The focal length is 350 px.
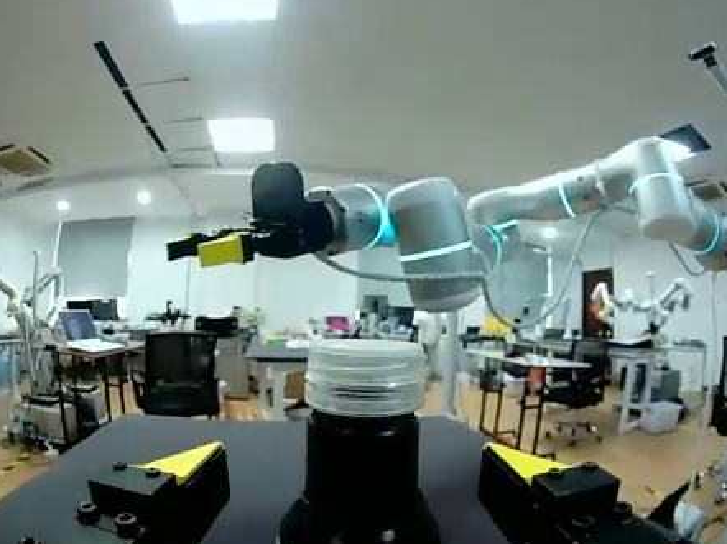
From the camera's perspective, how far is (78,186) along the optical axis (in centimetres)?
237.6

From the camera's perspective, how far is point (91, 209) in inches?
113.00

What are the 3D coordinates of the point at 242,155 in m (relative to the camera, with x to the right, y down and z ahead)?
(-0.943, -0.954, 2.562)

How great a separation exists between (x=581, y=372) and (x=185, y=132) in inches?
144.61

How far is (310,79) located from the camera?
1800mm

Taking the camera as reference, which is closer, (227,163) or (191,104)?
(191,104)

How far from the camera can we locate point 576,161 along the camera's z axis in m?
2.524

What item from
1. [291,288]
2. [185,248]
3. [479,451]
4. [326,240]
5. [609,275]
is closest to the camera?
[185,248]

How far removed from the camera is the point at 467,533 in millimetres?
257

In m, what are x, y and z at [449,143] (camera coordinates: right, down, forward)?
(0.667, -1.002, 2.520)

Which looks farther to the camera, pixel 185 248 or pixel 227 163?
pixel 227 163

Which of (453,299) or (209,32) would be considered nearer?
(453,299)

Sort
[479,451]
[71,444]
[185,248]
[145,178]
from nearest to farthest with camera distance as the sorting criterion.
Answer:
[185,248] < [479,451] < [71,444] < [145,178]

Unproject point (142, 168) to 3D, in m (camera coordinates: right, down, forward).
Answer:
(-1.895, -0.969, 2.511)

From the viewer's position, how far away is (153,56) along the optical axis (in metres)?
1.357

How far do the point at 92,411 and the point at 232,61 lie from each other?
2185 mm

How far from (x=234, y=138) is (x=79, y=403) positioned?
206.0cm

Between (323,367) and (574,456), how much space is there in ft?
9.316

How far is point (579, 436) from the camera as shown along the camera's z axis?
2394 mm

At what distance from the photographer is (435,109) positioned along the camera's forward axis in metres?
2.102

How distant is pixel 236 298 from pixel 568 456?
10.944 ft

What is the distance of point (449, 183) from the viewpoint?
1.359ft

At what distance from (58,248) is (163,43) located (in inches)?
120.65
